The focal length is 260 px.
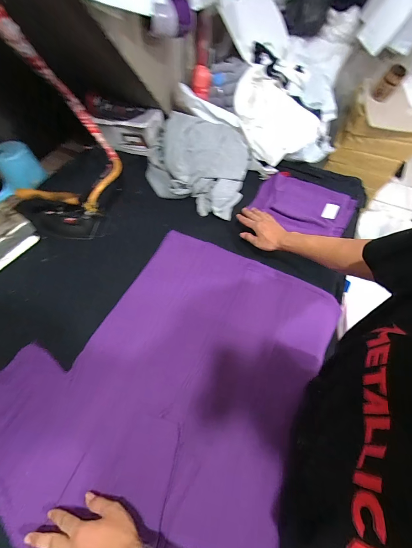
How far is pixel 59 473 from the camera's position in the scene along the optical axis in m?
0.49

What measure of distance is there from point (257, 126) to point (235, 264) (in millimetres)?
512

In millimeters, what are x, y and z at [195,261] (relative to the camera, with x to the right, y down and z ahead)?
(-29, -34, 724)

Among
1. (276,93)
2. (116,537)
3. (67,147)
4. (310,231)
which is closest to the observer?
(116,537)

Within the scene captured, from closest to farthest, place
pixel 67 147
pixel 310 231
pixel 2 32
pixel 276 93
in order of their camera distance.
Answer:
1. pixel 2 32
2. pixel 310 231
3. pixel 276 93
4. pixel 67 147

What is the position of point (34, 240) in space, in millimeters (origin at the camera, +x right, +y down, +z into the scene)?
(-502, -98, 752)

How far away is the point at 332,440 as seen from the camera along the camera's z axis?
52.5 centimetres

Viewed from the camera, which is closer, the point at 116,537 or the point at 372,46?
the point at 116,537

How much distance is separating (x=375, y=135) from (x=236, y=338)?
117.1 cm

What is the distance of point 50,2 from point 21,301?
29.05 inches

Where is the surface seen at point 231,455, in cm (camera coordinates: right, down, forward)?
(5.2, 37.2, 52.6)

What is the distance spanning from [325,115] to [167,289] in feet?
2.83

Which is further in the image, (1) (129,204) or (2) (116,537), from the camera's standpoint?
(1) (129,204)

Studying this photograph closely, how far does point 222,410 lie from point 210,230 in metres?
0.51

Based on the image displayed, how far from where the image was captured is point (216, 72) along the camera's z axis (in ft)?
2.95

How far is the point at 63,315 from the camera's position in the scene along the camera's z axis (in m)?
0.81

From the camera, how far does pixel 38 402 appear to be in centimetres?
54.0

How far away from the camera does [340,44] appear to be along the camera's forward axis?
3.722ft

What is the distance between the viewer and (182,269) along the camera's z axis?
0.71 meters

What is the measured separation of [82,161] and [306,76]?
2.952 feet

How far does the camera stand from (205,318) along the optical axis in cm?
66.0

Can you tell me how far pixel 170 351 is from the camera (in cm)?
61.9

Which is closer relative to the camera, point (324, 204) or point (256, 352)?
point (256, 352)
